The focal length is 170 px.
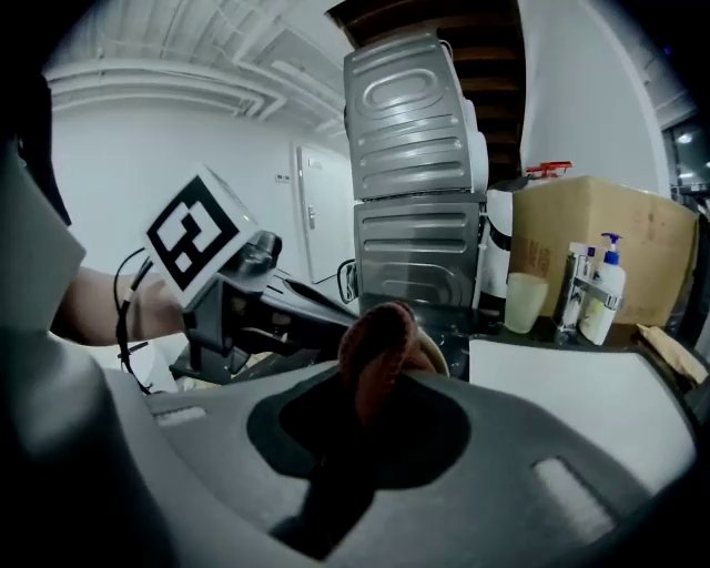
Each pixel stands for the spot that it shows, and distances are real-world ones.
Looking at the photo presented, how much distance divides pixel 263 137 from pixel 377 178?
6.591ft

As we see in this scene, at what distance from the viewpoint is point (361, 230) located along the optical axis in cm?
72.6

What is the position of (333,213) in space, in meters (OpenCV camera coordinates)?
(-0.419, -1.111, 2.658)

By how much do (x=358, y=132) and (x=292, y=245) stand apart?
1785 mm

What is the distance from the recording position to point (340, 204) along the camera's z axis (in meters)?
2.777

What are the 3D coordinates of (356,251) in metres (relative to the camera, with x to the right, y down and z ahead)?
(-0.009, -0.136, 0.771)

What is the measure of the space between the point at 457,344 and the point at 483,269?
43.5 cm

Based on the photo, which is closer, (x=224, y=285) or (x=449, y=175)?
(x=224, y=285)

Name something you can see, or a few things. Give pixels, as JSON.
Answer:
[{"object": "cloth", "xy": [378, 333]}]

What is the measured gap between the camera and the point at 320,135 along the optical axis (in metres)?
2.174

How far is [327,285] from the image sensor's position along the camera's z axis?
100.20 inches

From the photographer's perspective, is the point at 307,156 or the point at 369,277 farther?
the point at 307,156

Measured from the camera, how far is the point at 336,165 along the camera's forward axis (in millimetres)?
2582

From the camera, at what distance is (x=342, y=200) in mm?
2808

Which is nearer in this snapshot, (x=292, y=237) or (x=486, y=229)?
(x=486, y=229)

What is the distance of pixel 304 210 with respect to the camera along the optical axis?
85.06 inches

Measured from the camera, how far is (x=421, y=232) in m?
0.600
